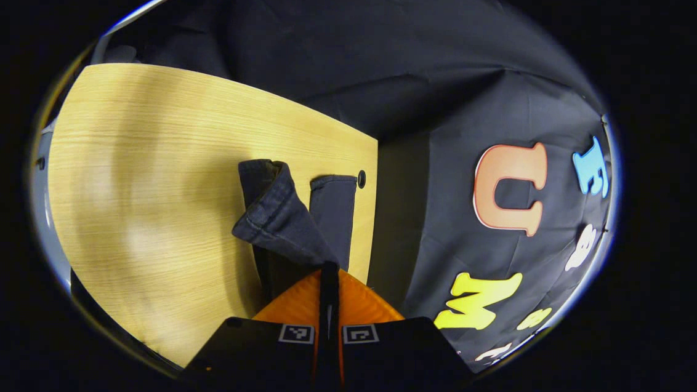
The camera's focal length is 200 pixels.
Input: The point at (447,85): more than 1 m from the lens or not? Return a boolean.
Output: False
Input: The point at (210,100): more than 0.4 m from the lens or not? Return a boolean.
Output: False
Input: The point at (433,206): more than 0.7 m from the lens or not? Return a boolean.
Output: False
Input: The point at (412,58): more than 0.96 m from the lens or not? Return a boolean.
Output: False
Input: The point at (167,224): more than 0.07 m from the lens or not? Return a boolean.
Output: True
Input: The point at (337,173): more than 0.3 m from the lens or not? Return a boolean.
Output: True
